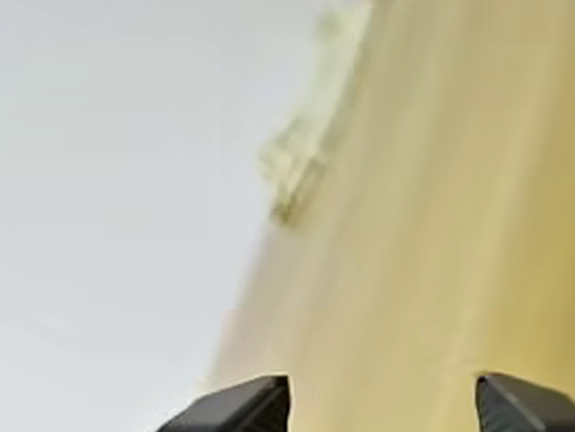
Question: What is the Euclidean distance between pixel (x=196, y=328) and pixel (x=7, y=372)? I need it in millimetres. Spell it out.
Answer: one hundred seventy-one millimetres

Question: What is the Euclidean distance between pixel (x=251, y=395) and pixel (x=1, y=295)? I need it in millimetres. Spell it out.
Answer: five hundred seventy-nine millimetres

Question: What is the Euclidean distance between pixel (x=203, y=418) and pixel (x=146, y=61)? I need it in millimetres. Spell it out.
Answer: six hundred thirty-one millimetres

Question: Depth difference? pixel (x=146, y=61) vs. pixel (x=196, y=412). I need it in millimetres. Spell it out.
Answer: five hundred ninety-two millimetres

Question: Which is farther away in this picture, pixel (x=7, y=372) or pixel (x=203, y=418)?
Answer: pixel (x=7, y=372)

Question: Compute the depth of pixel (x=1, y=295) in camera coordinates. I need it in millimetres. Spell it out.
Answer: six hundred two millimetres

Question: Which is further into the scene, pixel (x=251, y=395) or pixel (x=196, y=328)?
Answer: pixel (x=196, y=328)

